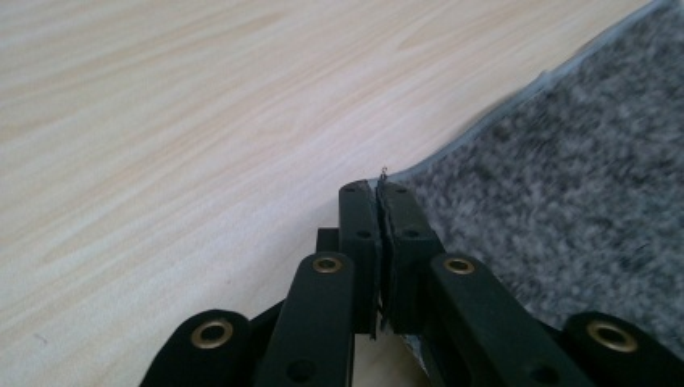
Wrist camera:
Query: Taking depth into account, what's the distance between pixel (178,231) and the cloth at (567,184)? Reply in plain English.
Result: roughly 15.4 centimeters
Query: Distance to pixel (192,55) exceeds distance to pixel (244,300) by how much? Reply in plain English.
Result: 4.9 centimeters more distance.
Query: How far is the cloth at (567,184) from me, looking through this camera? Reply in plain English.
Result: Looks like 14.0 centimeters.
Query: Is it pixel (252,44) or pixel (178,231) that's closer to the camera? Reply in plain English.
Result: That would be pixel (178,231).
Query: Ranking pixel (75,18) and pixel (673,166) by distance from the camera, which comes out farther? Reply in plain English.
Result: I think pixel (75,18).
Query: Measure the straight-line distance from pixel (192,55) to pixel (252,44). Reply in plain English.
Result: That's roughly 3.0 centimeters.
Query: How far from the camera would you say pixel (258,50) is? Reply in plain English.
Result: It's roughly 17.6 centimeters from the lens.
